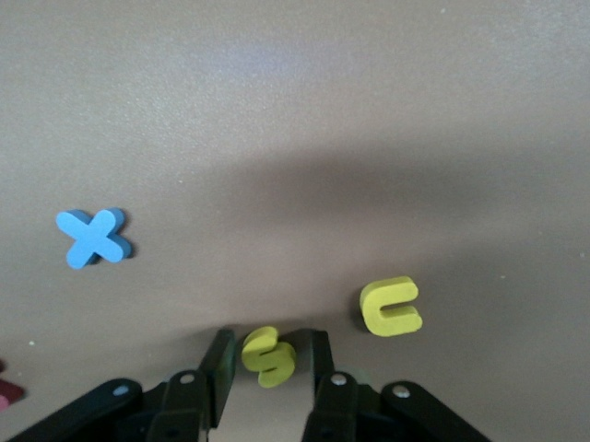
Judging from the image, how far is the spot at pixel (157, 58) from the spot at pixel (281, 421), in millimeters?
Approx. 169 mm
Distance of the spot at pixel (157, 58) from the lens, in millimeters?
Approx. 137 mm
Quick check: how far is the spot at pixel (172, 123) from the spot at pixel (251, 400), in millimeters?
Approx. 129 mm
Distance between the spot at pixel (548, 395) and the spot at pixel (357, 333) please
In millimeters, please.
Approx. 96 mm
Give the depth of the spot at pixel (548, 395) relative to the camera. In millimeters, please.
Approx. 166 mm
